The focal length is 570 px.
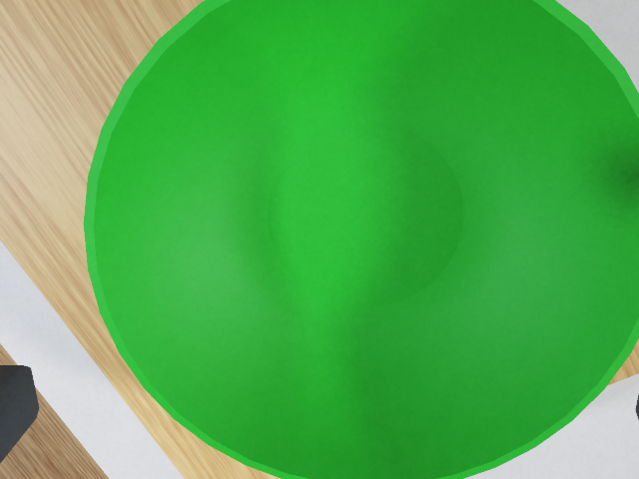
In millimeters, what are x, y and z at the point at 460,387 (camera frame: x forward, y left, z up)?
(210, -52, -55)

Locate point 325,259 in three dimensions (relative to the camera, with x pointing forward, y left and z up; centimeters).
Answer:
(21.7, -0.2, -0.8)

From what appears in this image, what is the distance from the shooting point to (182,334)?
0.200 m

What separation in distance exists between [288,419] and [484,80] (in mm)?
137

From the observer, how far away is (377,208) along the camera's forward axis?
208mm

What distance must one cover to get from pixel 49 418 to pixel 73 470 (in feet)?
0.522

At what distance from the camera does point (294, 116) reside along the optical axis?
0.197 m

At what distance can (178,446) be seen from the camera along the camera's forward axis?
0.256 m

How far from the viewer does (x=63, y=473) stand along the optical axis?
141.5 centimetres

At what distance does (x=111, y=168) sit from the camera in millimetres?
165

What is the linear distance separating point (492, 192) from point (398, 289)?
51mm

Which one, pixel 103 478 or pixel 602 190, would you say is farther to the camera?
pixel 103 478

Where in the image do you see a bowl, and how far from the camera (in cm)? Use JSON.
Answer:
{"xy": [370, 231], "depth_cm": 21.2}

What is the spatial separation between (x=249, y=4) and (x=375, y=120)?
0.064 meters

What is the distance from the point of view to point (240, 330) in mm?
214

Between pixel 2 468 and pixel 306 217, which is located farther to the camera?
pixel 2 468

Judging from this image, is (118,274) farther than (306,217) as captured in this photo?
No

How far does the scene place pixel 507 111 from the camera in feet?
0.598
